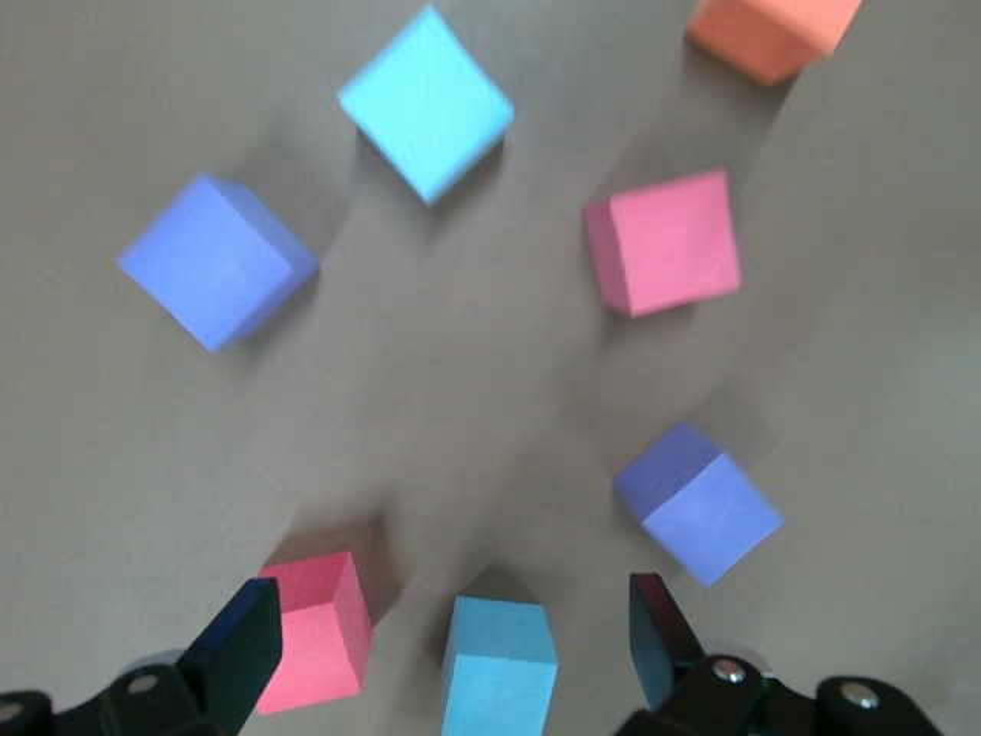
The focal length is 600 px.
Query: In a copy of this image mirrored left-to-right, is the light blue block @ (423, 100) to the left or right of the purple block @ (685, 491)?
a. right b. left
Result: a. right
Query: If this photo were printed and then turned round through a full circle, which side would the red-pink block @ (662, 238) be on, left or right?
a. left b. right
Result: b. right
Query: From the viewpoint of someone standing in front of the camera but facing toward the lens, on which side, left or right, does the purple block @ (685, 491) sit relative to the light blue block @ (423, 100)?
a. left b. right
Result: a. left
